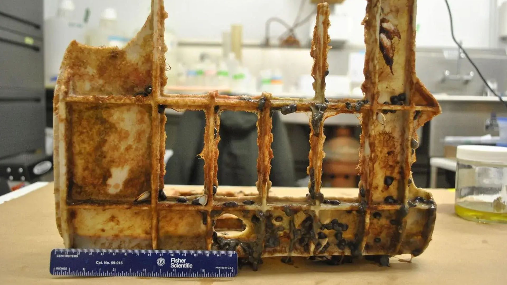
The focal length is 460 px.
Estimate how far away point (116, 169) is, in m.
0.401
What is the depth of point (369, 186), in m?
0.406
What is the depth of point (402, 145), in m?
0.408
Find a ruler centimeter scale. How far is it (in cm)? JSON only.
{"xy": [142, 264], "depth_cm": 38.8}
